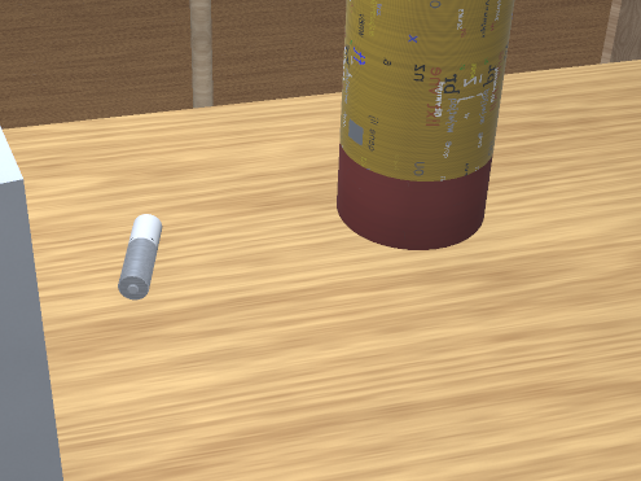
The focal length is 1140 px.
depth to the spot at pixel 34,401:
33.0cm
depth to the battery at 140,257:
52.3cm
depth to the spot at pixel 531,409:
47.2cm
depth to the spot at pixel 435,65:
50.2cm
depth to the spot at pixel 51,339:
49.6cm
